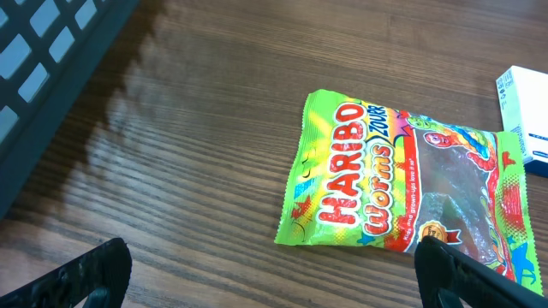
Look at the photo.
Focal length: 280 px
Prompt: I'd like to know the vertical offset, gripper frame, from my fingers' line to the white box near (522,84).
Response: Up: 1.8 cm.

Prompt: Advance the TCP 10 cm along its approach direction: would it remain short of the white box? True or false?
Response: True.

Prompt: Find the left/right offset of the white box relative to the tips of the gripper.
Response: Right: 23.2 cm.

